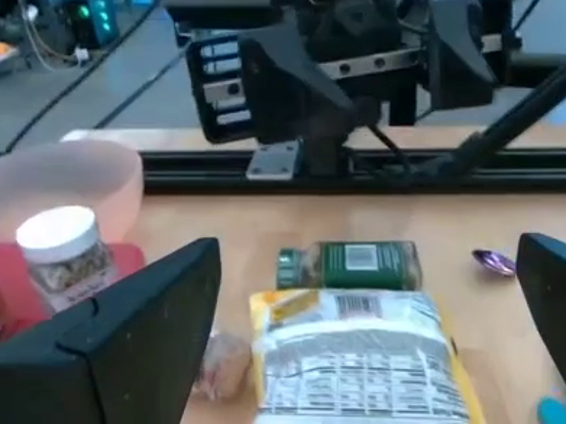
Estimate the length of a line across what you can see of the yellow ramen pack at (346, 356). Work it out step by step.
Actual size: about 12.7 cm
Edges: (254, 356), (456, 356)
Size in the image = 456 - 254 = 202 px
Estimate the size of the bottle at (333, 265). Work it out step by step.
Actual size: about 10.8 cm
Edges: (277, 265), (420, 265)
Size in the image = 420 - 277 = 143 px
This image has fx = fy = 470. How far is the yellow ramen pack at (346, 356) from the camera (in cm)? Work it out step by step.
Distance from the camera = focal length * actual size / size in the image = 470 * 12.7 / 202 = 29.5 cm
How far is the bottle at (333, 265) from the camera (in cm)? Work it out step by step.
Distance from the camera = focal length * actual size / size in the image = 470 * 10.8 / 143 = 35.5 cm
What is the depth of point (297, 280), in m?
0.343
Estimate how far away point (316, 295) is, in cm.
32.4
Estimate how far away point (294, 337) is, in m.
0.290
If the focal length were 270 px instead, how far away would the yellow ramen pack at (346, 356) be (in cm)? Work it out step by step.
Distance from the camera = focal length * actual size / size in the image = 270 * 12.7 / 202 = 17.0 cm
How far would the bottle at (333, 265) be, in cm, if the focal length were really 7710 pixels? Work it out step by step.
Distance from the camera = focal length * actual size / size in the image = 7710 * 10.8 / 143 = 582.3 cm
